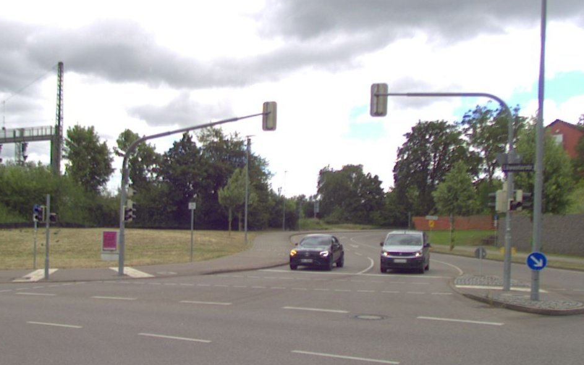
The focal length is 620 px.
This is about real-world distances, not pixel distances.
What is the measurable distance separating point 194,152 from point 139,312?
199ft

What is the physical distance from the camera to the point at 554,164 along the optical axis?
3693 cm

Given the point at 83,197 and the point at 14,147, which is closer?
the point at 83,197

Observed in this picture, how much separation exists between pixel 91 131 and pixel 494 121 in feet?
148

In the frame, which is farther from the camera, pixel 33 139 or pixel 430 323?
pixel 33 139

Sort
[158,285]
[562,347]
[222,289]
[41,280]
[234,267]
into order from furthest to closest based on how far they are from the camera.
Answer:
[234,267]
[41,280]
[158,285]
[222,289]
[562,347]

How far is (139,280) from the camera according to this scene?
2360 cm

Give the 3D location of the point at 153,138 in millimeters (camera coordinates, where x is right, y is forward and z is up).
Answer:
(-5437, 23859, 1699)

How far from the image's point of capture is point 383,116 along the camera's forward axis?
2068 centimetres

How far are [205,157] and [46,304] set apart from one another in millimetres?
58772

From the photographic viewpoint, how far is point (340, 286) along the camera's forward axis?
796 inches

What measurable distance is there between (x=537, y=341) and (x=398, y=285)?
10938 mm

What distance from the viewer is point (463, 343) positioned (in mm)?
9311

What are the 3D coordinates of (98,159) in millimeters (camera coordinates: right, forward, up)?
(-20138, 62523, 2411)

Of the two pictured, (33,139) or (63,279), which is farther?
(33,139)

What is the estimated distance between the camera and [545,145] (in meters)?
38.4

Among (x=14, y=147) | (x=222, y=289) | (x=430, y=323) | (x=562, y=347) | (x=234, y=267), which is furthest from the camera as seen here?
(x=14, y=147)

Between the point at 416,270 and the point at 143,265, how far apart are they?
12.3 m

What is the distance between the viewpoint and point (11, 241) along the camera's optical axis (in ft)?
129

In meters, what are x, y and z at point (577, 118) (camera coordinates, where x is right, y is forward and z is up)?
(30.04, 72.94, 6.42)

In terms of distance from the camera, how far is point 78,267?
2728 cm

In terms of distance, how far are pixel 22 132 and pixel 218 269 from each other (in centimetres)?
5210

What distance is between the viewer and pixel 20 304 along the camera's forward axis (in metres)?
15.0
